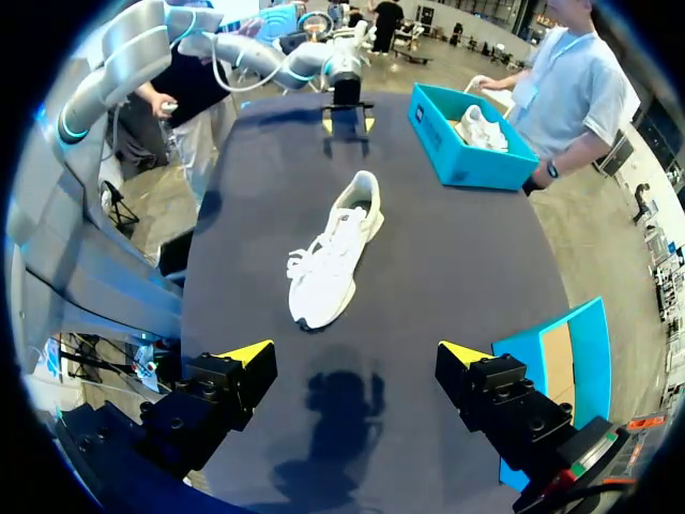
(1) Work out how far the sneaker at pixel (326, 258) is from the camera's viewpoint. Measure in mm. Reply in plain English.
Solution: The depth of the sneaker at pixel (326, 258) is 369 mm.
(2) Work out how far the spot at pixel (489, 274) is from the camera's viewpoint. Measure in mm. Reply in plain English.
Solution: The depth of the spot at pixel (489, 274) is 447 mm.
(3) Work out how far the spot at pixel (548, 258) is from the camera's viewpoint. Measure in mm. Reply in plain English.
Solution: The depth of the spot at pixel (548, 258) is 479 mm.
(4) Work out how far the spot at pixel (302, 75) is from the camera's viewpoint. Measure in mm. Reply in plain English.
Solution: The depth of the spot at pixel (302, 75) is 474 mm.
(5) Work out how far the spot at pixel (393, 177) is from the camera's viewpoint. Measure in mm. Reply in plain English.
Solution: The depth of the spot at pixel (393, 177) is 541 mm.
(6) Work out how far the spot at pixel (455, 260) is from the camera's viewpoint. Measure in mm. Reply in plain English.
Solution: The depth of the spot at pixel (455, 260) is 456 mm.
